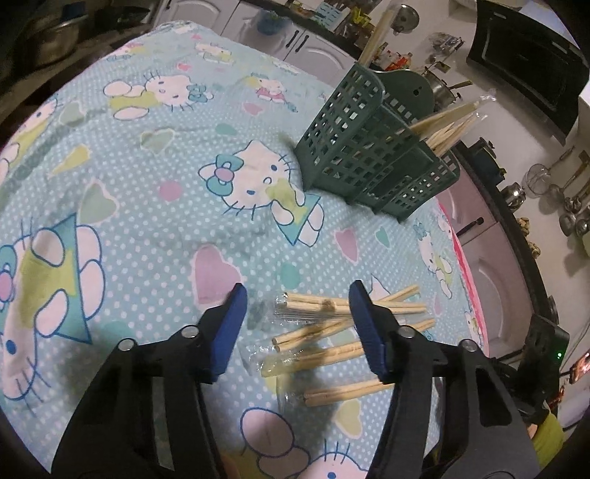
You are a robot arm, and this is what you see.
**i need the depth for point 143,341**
approximately 3.2 inches

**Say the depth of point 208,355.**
approximately 2.7 inches

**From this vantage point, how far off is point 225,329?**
approximately 3.3 inches

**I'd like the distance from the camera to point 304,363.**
approximately 4.7 inches

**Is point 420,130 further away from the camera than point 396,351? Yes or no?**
yes

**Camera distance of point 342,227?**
approximately 8.4 inches

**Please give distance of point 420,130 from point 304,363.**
approximately 8.3 inches

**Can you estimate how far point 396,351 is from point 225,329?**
approximately 2.6 inches

